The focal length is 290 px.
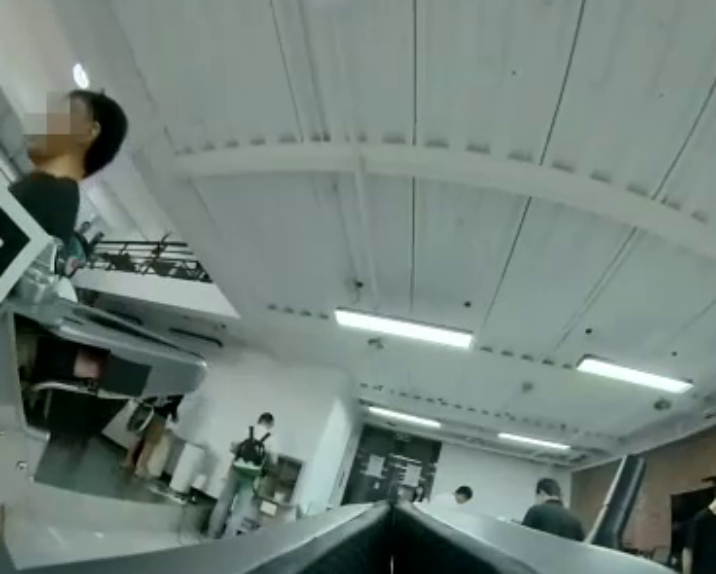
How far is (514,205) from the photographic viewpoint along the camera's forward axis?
176.7cm

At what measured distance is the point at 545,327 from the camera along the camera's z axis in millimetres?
2395

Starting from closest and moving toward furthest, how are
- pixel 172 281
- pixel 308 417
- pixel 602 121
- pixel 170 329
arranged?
pixel 602 121, pixel 308 417, pixel 172 281, pixel 170 329

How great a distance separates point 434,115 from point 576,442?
511.9 cm

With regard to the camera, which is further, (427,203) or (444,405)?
(444,405)

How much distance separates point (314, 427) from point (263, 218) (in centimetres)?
291.0

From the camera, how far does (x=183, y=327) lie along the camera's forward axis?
5432mm

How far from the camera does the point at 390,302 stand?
2953 mm

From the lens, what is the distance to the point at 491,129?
1.504 m

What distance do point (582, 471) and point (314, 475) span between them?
5.162 metres

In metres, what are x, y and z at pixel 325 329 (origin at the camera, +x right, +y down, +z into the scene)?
(-0.421, 0.539, 3.782)

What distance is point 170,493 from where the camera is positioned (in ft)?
9.155

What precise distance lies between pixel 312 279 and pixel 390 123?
1.752 m

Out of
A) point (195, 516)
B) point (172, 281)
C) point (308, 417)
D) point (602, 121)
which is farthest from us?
point (172, 281)

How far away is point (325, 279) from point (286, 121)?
1496 millimetres

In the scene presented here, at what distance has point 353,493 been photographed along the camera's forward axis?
455.4cm

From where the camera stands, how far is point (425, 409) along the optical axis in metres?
4.662

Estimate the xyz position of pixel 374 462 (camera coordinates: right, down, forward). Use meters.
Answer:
(0.255, 3.295, 4.906)

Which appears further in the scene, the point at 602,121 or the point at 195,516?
the point at 195,516

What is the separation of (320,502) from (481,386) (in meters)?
3.042

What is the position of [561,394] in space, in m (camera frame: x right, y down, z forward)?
(2.603, 1.265, 3.042)

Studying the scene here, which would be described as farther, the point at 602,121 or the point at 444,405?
the point at 444,405

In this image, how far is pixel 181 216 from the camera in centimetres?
287.9
